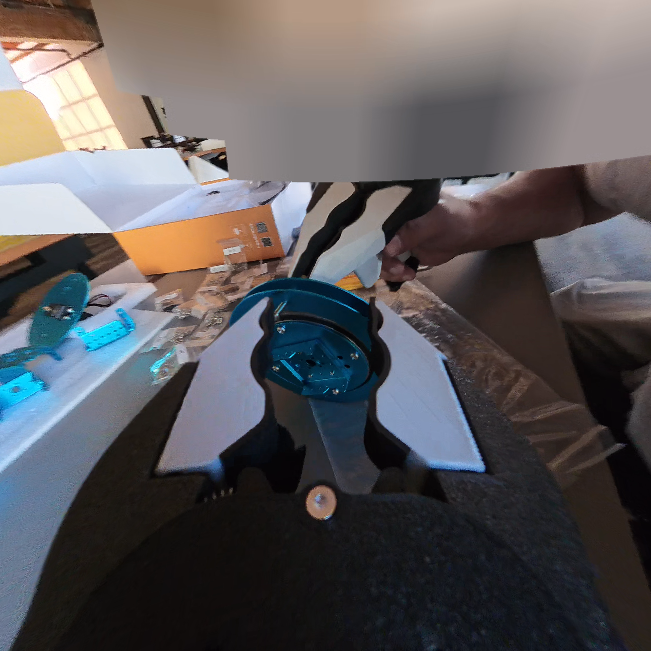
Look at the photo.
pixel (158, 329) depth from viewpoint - 0.362 m.
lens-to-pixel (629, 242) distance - 1.598 m.
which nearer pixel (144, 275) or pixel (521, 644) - Pixel (521, 644).
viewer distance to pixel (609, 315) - 0.356 m.
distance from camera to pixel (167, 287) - 0.461 m.
